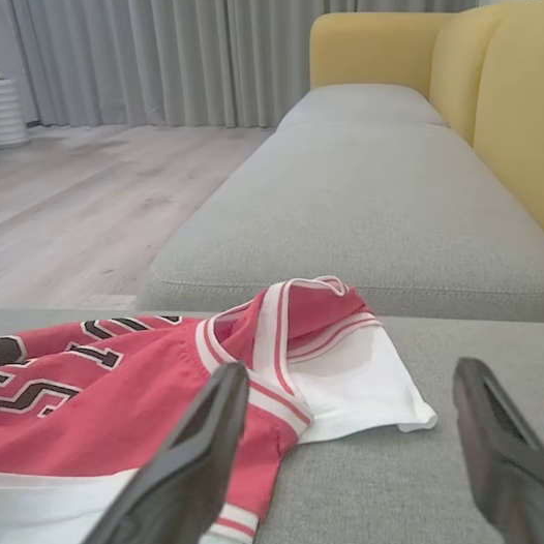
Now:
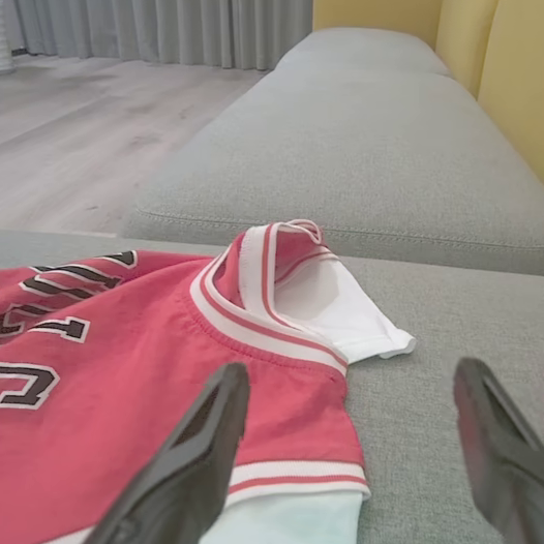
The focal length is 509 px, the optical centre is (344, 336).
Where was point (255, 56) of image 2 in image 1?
[257, 114]
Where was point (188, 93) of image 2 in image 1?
[195, 154]
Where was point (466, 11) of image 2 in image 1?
[456, 63]
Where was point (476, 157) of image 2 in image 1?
[474, 207]
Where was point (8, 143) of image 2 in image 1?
[26, 212]
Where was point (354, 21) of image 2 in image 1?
[349, 77]
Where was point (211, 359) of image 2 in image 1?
hidden
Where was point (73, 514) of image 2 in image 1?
out of view
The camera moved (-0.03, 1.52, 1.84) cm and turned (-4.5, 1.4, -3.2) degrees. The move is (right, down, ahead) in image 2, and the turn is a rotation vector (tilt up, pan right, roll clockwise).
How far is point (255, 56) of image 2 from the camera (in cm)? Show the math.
In image 1: (257, 114)
Lens distortion: small
Corrected for the turn = (257, 114) rotated by (4.5, -1.4, 3.2) degrees = (255, 58)
Shift in y = 58 - 56 = 2 px, too small to triangulate
Depth ~ 331.4 cm
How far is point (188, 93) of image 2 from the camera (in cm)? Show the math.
In image 1: (195, 154)
Lens distortion: small
Corrected for the turn = (195, 154) rotated by (4.5, -1.4, 3.2) degrees = (188, 97)
Shift in y = 97 - 93 = 4 px, too small to triangulate
Depth ~ 261.3 cm
